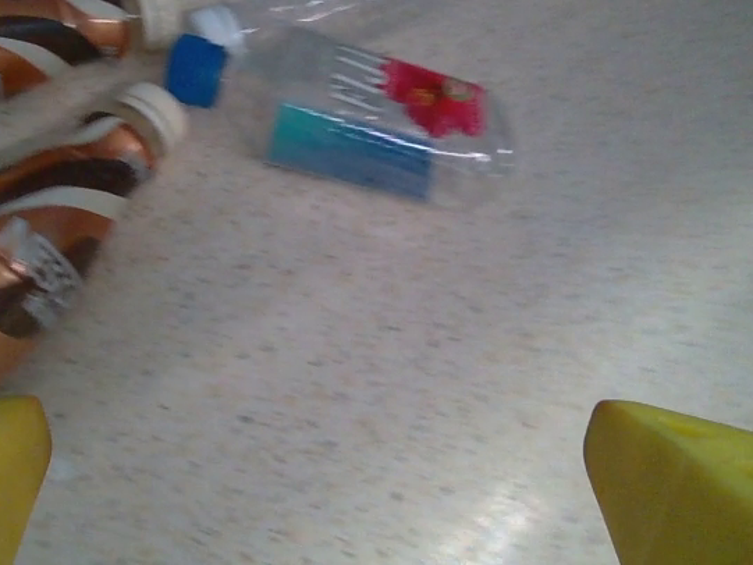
[request] Is the blue-and-red label at (377, 127) left or right of the gripper, and by how much? Answer in inches. Roughly is fine.
[reply] right by 1 in
[request] How far into the scene is the blue-and-red label at (377, 127), counting from the camera? Answer in inches. Roughly is fine.
[reply] about 9 in
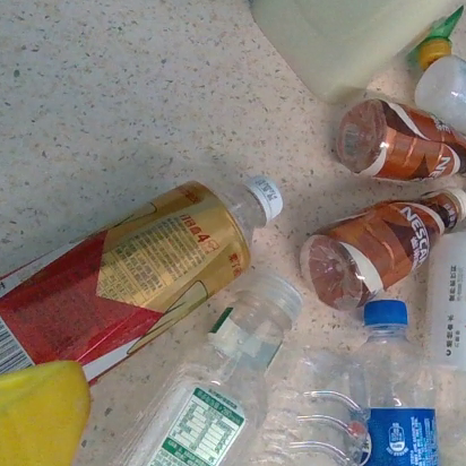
[request] Is the blue cap at (386, 313) left or right of the gripper, and by how much? Answer in inches. Roughly is fine.
[reply] right by 2 in
[request] How far into the scene is the blue cap at (386, 313), counting from the camera? Answer in inches. Roughly is fine.
[reply] about 12 in
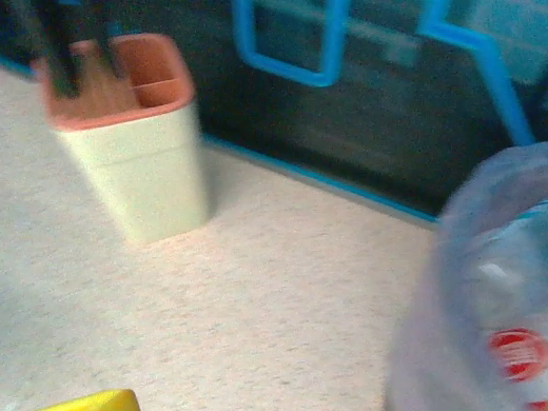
[request] Is the utensil holder at (135, 138) left or right of the gripper, and by how much? Answer in inches. Roughly is fine.
[reply] left by 8 in
[request] How far into the scene is the utensil holder at (135, 138), counting from the camera? Answer in inches. Roughly is fine.
[reply] about 16 in
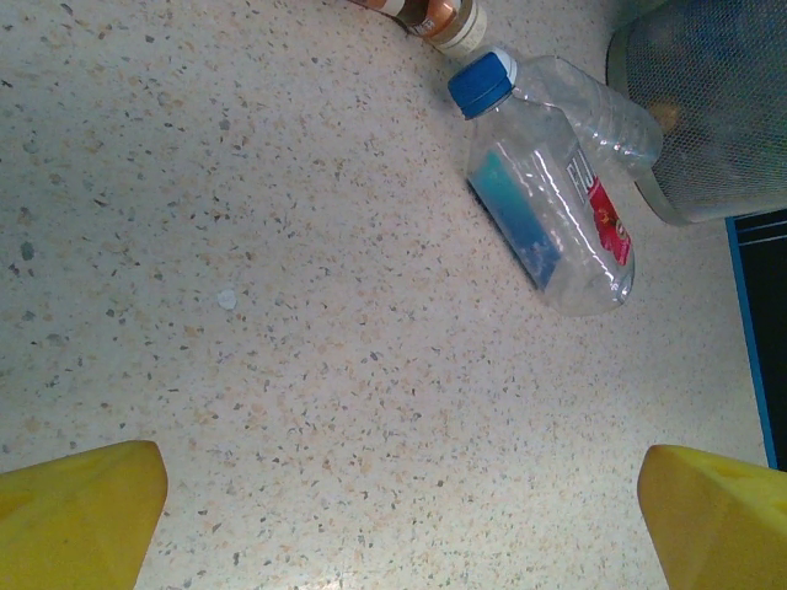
[request] Is the blue-capped bottle at (549, 197) left or right of the gripper, and by how much? Answer in inches. Roughly is fine.
[reply] right by 3 in
[request] How far into the scene is the blue-capped bottle at (549, 197), counting from the camera? Answer in inches. Roughly is fine.
[reply] about 10 in
